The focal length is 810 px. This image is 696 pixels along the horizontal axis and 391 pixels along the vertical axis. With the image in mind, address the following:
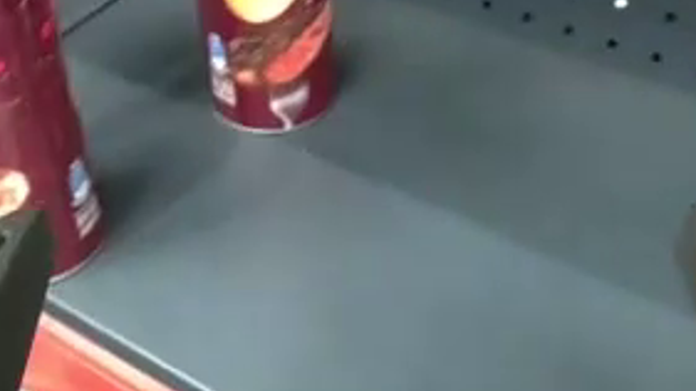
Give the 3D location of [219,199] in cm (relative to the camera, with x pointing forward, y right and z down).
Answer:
(38.6, -6.2, 0.3)

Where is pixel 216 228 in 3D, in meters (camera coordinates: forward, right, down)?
(0.371, -0.061, 0.016)

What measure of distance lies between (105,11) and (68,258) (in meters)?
0.22

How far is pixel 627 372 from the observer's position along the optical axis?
319 millimetres

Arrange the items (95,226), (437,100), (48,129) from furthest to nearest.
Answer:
(437,100), (95,226), (48,129)

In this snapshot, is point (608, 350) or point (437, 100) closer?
point (608, 350)

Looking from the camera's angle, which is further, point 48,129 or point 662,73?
point 662,73

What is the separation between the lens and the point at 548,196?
0.39 meters

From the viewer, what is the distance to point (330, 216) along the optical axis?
37.8cm

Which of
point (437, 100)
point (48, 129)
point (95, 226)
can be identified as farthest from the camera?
point (437, 100)

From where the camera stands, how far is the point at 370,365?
1.043 ft

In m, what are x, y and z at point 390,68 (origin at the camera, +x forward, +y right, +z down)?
(0.464, 0.022, -0.069)

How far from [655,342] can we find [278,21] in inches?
8.33

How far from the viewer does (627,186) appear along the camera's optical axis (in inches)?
15.60

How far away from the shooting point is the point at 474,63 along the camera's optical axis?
0.47 m

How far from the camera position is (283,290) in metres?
0.34

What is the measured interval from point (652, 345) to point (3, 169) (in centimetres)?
25.9

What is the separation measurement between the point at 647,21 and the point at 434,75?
0.11 metres

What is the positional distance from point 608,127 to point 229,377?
238 millimetres

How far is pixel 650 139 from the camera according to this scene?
16.70 inches

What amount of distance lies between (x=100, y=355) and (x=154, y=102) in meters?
0.17

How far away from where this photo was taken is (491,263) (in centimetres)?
35.8

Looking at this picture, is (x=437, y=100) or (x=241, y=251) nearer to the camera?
(x=241, y=251)
